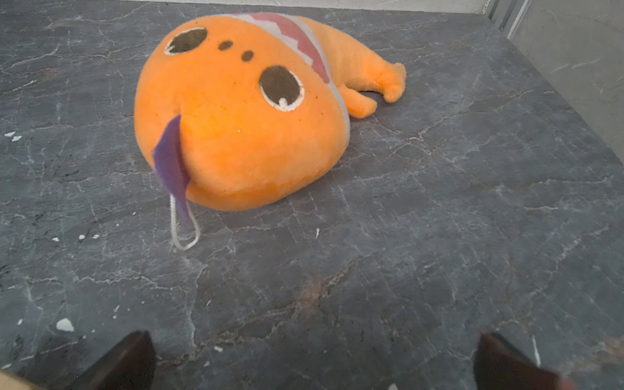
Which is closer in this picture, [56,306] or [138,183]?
[56,306]

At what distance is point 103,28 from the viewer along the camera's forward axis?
0.328 m

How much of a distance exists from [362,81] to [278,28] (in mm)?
108

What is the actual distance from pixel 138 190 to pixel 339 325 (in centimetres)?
14.5

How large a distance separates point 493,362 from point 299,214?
135mm

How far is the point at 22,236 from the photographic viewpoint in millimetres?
192

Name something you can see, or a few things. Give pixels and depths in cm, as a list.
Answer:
- orange plush toy (241,117): 14.5 cm

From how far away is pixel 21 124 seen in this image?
0.240 metres

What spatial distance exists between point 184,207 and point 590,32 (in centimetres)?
41.8

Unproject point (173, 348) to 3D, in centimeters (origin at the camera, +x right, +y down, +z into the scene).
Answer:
(-6.5, 6.6, 16.5)

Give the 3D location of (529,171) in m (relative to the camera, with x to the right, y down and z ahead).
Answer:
(0.167, -0.018, 0.248)

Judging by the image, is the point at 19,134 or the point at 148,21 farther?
the point at 148,21

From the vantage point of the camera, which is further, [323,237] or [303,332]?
[323,237]

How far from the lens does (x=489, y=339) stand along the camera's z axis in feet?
0.312

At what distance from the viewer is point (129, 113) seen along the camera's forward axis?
254 millimetres

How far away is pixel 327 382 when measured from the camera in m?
0.162

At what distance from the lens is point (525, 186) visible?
0.783 feet

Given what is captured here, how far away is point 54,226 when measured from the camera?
19.6 cm
